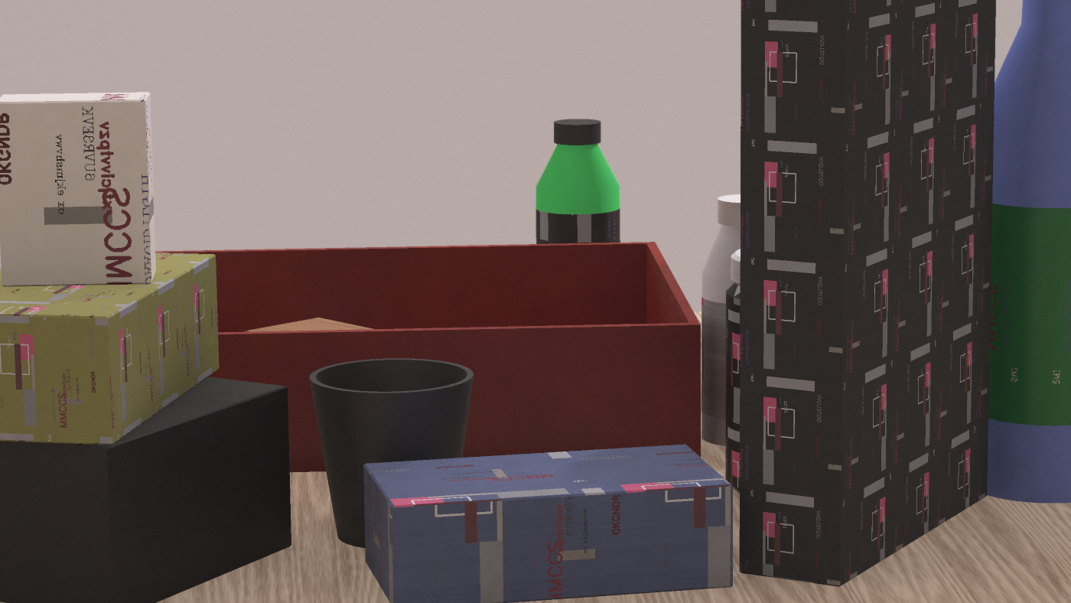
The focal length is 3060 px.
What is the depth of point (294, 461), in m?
1.616
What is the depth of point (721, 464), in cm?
162.4
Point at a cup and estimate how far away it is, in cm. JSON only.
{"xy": [385, 423], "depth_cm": 144.3}
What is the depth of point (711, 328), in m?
1.660
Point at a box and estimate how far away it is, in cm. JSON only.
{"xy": [548, 526], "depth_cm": 137.2}
